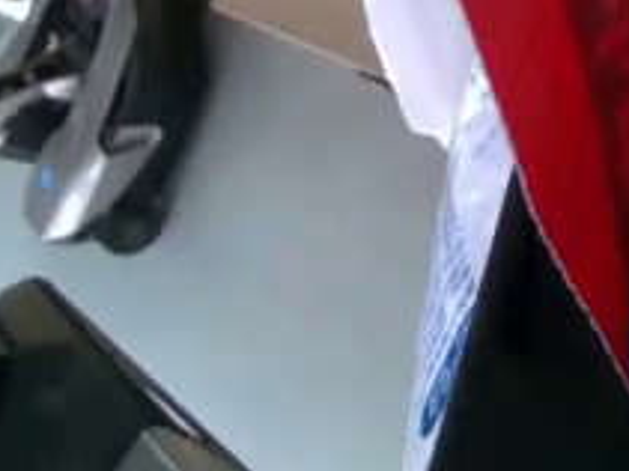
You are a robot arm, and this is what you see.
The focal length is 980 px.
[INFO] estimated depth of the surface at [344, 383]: 68 inches
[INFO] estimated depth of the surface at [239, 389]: 75 inches
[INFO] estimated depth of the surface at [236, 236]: 79 inches
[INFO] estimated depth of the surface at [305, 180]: 75 inches
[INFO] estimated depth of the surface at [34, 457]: 25 inches
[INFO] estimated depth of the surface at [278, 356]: 73 inches
